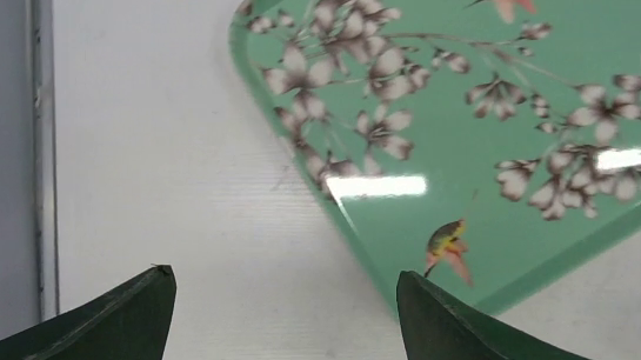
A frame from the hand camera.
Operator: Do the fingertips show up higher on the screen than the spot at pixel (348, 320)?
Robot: yes
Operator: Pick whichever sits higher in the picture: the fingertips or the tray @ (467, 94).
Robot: the tray @ (467, 94)
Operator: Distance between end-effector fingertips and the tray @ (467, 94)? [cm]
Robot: 27.5 centimetres
